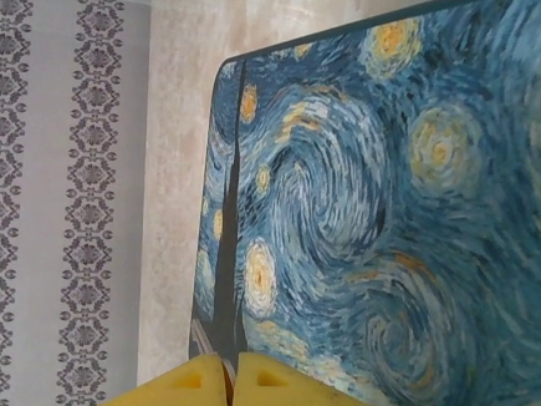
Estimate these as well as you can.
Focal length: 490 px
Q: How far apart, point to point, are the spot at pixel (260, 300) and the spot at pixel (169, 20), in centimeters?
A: 53.7 centimeters
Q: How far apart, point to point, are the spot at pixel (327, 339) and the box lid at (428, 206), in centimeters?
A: 4.0 centimeters
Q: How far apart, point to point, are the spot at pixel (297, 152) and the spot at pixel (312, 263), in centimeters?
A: 2.7 centimeters
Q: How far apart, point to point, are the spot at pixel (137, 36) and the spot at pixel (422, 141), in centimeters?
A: 75.3 centimeters
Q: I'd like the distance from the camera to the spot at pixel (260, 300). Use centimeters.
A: 13.4 centimeters
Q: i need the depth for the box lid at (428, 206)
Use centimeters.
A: 8.0 centimeters
